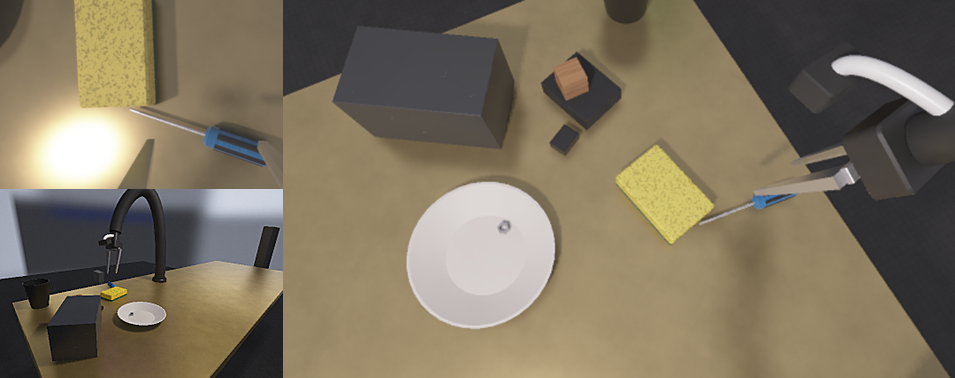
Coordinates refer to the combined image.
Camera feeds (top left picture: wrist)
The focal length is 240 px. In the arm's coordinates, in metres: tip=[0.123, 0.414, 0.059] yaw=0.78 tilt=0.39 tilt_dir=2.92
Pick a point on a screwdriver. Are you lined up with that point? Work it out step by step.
Screwdriver: pixel (222, 141)
Going straight down, the gripper lands at: (212, 129)
Gap right in the image ≈ 0.009 m
Gap up in the image ≈ -0.008 m
Image right, in the arm's axes = (cos(yaw), sin(yaw)) = (cos(0.78), sin(0.78)) = (0.711, 0.703)
Image up, in the arm's axes = (-sin(yaw), cos(yaw)) = (-0.703, 0.711)
Move = gap right × image right + gap up × image up = 0.009 × (0.711, 0.703) + (-0.008) × (-0.703, 0.711) = (0.012, 0.001) m
Goal = tip + move = (0.123, 0.414) + (0.012, 0.001) = (0.135, 0.415) m
Length of the move = √(0.012² + 0.001²) = 0.012 m
Lined up (within 0.02 m)? 0.012 < 0.02, so yes
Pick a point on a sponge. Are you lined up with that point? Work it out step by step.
Sponge: pixel (116, 46)
Going straight down, the gripper lands at: (212, 129)
Gap right in the image ≈ -0.083 m
Gap up in the image ≈ 0.070 m
Image right, in the arm's axes = (cos(yaw), sin(yaw)) = (cos(0.78), sin(0.78)) = (0.711, 0.703)
Image up, in the arm's axes = (-sin(yaw), cos(yaw)) = (-0.703, 0.711)
Move = gap right × image right + gap up × image up = -0.083 × (0.711, 0.703) + 0.070 × (-0.703, 0.711) = (-0.108, -0.009) m
Goal = tip + move = (0.123, 0.414) + (-0.108, -0.009) = (0.015, 0.405) m
Length of the move = √((-0.108)² + (-0.009)²) = 0.108 m
Lined up (within 0.02 m)? 0.108 ≥ 0.02, so no
